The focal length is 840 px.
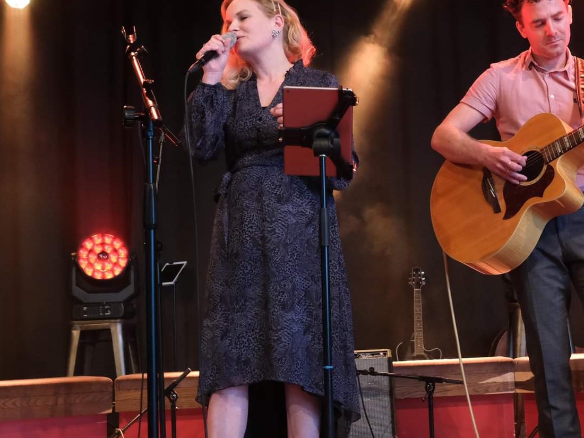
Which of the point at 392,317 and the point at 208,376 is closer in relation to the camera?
the point at 208,376

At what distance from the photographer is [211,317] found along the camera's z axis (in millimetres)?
2539

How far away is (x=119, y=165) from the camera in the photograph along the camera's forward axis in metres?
6.44

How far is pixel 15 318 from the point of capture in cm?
617

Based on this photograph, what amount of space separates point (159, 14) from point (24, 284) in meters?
2.27

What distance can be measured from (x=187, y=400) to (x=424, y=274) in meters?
2.41

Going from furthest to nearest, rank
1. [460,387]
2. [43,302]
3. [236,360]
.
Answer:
[43,302] → [460,387] → [236,360]

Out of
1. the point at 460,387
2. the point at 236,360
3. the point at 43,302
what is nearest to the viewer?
the point at 236,360

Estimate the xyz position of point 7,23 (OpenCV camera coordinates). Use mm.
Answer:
(-2121, -1461, 6427)

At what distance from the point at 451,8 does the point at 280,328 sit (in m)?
4.73

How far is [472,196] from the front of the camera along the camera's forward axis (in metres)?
2.96

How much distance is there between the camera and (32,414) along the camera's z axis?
4.18 metres

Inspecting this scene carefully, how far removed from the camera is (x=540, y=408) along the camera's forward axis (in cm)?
276

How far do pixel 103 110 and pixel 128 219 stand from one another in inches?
33.7

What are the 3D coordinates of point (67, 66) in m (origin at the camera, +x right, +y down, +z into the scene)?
(-1.69, -1.15, 6.47)

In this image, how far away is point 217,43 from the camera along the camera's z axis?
2398 mm

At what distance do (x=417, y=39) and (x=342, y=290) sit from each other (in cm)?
431

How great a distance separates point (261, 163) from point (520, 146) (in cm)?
91

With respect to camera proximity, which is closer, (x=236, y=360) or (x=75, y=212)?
(x=236, y=360)

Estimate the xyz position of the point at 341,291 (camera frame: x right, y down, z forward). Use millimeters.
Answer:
(153, 226, 2594)

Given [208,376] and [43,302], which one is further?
[43,302]

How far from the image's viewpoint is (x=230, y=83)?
2751 mm

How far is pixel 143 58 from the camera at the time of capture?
2.32m
